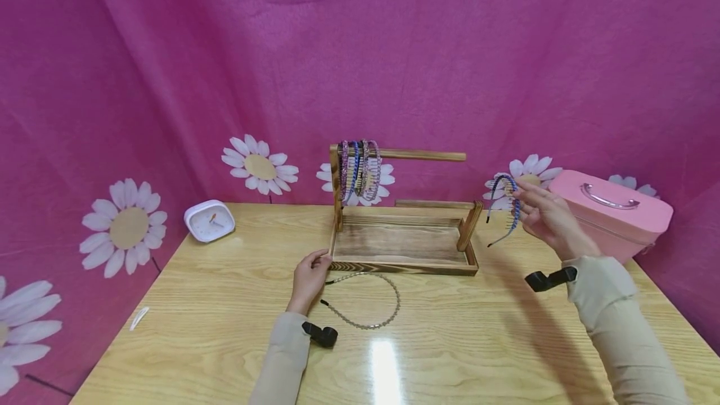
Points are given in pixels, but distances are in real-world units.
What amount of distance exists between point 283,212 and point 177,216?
9.08 inches

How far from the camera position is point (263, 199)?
74.0 centimetres

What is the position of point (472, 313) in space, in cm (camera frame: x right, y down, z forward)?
(21.1, 22.1, 50.8)

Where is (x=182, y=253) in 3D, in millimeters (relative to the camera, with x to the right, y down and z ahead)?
(-384, 124, 623)

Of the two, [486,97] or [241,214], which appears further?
[241,214]

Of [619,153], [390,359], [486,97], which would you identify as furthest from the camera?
[619,153]

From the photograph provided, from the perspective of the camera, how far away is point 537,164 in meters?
0.634

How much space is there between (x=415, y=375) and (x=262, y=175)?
0.541m

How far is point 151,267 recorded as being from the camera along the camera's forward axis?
0.548m

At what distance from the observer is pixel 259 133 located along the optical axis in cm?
58.0

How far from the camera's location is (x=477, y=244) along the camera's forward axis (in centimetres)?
64.1

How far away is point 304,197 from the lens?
2.385 feet

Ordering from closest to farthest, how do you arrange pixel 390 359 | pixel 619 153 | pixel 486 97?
pixel 390 359 → pixel 486 97 → pixel 619 153

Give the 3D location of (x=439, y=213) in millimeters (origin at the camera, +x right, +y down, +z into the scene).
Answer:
(207, 28, 697)

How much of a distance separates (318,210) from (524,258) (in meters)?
0.490

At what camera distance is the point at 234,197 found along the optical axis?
2.389 ft

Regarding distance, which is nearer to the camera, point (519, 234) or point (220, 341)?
point (220, 341)

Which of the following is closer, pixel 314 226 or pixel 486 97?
pixel 486 97

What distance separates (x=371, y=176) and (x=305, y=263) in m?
0.220

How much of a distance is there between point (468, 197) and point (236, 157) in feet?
1.868

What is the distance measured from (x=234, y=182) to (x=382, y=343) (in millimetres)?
520

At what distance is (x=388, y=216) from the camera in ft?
2.221

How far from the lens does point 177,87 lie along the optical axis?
527 millimetres
